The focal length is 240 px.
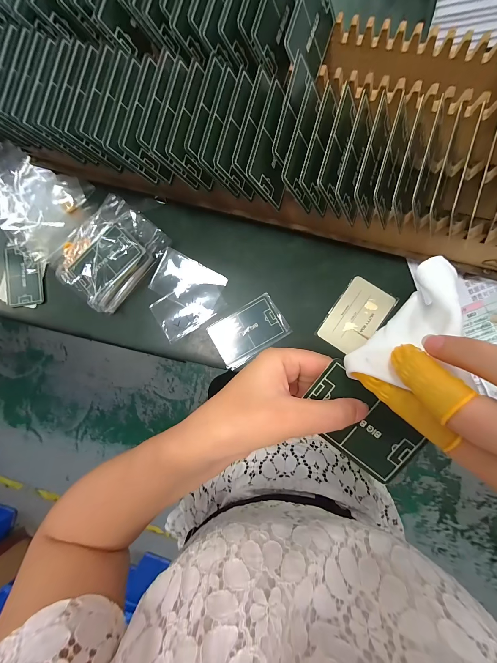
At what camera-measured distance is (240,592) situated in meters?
0.165

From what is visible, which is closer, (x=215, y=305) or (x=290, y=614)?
(x=290, y=614)

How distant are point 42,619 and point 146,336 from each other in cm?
23.3

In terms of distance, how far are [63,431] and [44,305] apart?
114.2cm

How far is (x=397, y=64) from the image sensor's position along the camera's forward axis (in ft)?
0.760

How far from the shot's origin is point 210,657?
0.137m

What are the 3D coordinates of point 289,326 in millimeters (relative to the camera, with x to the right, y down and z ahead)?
(49, -6, 291)

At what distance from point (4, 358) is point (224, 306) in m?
1.480

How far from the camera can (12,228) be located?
0.320 meters

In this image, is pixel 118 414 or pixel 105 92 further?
pixel 118 414

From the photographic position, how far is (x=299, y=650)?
0.158m

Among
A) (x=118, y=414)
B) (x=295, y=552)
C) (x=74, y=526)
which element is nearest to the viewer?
(x=295, y=552)

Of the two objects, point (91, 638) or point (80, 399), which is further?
point (80, 399)

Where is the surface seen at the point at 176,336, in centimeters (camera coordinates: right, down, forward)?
(-9.1, 0.6, 30.3)

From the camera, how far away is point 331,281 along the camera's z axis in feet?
0.945

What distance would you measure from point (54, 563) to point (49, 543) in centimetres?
1.6

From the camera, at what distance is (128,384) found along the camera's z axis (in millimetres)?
1113

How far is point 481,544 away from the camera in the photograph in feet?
2.978

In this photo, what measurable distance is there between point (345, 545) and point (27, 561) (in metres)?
0.274

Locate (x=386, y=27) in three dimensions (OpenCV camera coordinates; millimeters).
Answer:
(122, -269, 212)

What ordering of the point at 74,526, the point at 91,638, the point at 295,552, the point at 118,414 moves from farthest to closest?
1. the point at 118,414
2. the point at 74,526
3. the point at 295,552
4. the point at 91,638

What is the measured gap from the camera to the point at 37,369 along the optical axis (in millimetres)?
1189

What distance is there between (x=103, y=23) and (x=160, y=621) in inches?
18.65
